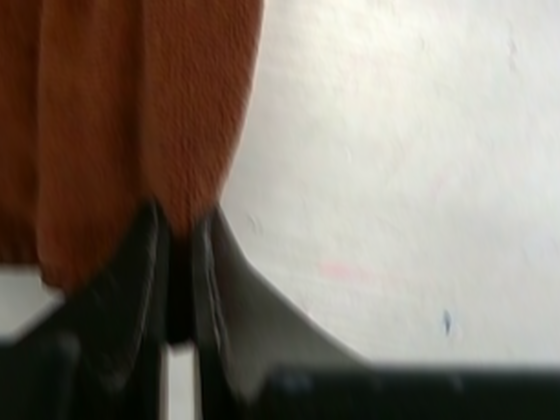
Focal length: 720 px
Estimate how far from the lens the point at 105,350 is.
0.077 m.
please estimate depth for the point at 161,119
0.133 m.
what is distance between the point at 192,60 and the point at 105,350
0.071 m.
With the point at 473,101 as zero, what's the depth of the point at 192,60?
-0.068 m.
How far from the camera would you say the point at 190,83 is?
0.133 m.
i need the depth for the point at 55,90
0.149 m.
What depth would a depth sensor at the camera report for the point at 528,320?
0.214 m.
